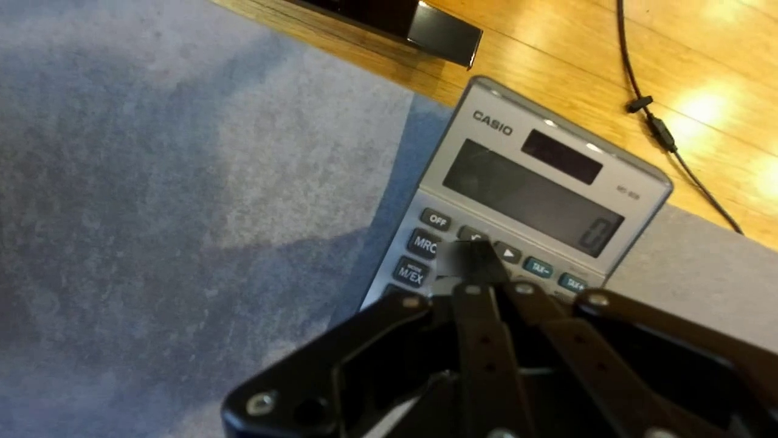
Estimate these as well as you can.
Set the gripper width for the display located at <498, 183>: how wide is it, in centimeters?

2.2 cm.

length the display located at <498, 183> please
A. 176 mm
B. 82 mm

B

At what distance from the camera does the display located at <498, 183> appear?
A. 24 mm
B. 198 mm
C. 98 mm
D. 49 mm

B

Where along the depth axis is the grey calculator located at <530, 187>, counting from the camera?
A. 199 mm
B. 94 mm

A

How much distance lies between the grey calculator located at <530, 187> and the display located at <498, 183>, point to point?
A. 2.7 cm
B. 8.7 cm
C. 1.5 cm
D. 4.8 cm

C

